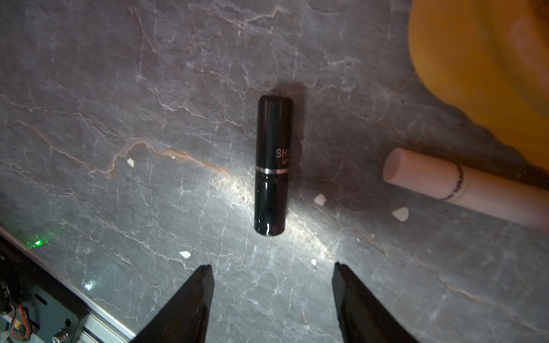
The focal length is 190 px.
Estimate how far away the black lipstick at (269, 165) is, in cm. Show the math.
Physical size: about 1.9 cm
Edges: (255, 165), (289, 166)
Size in the image = sqrt((289 - 255)^2 + (166 - 165)^2) = 34 px
Depth = focal length * physical size / size in the image = 190 * 1.9 / 34 = 10.6 cm
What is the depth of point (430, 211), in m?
0.114
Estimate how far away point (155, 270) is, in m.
0.167
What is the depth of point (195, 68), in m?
0.123
